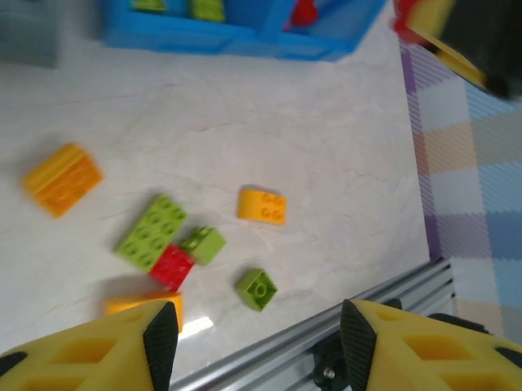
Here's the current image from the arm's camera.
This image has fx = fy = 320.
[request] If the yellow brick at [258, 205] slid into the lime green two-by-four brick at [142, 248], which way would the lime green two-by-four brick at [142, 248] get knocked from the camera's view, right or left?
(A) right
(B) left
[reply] (B)
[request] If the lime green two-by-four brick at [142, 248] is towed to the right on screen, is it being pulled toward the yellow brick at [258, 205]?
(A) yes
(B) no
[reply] (A)
